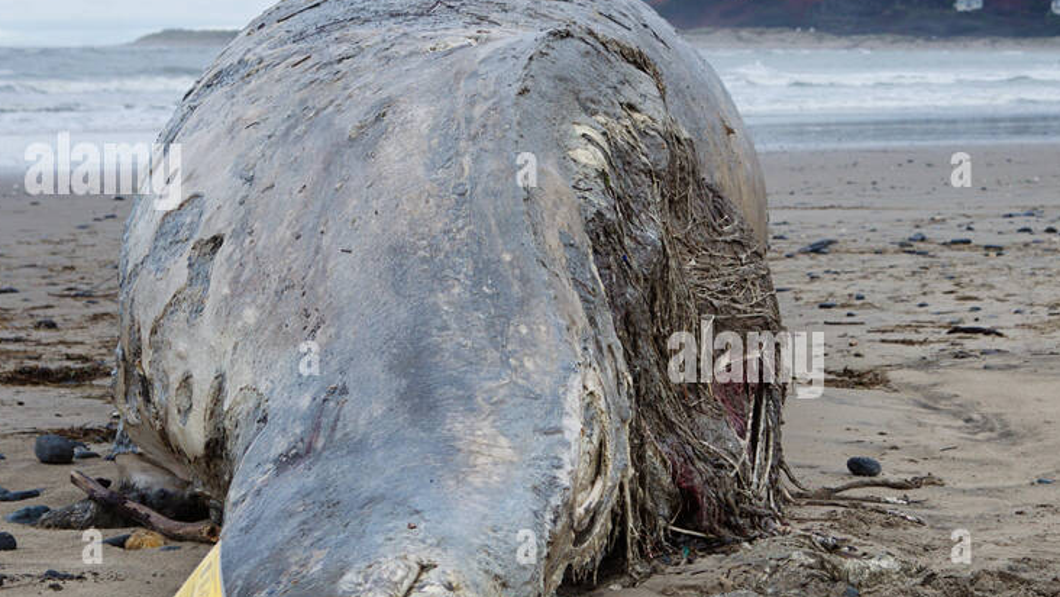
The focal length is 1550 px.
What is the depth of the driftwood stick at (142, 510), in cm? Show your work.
Edge pixels: (71, 481), (218, 539)
True size: about 40.8 cm
Apparent size = sqrt((218 - 71)^2 + (539 - 481)^2) = 158 px
Distance = focal length * true size / apparent size = 1550 * 40.8 / 158 = 400.3 cm
